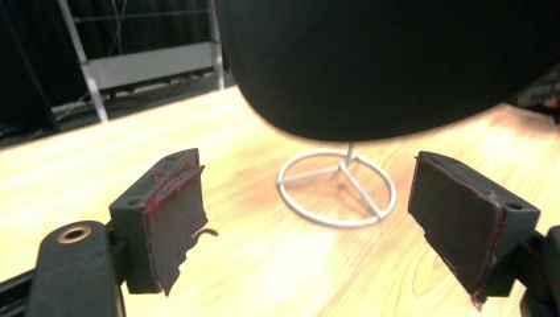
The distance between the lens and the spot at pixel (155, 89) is 2.158 m.
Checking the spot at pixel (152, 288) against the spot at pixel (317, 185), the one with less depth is the spot at pixel (152, 288).
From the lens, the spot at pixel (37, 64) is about 1.650 m away.
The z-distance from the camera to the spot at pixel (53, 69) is 1.712 m.
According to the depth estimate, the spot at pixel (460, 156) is 0.404 m from the camera.
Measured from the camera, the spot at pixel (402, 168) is 0.376 m away.
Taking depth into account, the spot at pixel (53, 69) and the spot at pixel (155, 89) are 0.614 m apart.
